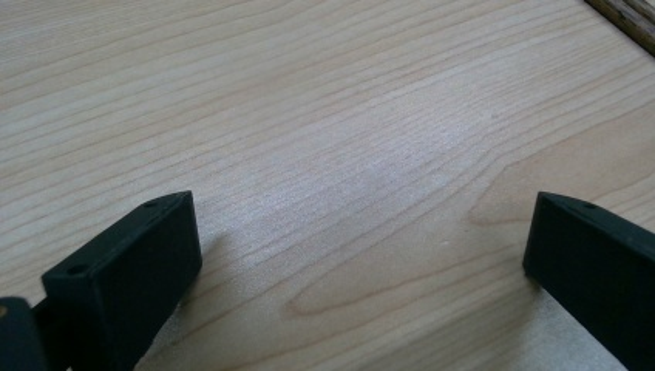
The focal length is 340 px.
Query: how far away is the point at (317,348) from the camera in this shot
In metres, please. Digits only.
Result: 0.087
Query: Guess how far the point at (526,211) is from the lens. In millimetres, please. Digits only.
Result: 104
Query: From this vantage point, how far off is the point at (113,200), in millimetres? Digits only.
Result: 105
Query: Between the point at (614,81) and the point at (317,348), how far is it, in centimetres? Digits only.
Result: 14.5
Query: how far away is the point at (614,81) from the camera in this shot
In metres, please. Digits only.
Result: 0.128
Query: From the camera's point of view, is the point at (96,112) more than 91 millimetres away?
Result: yes
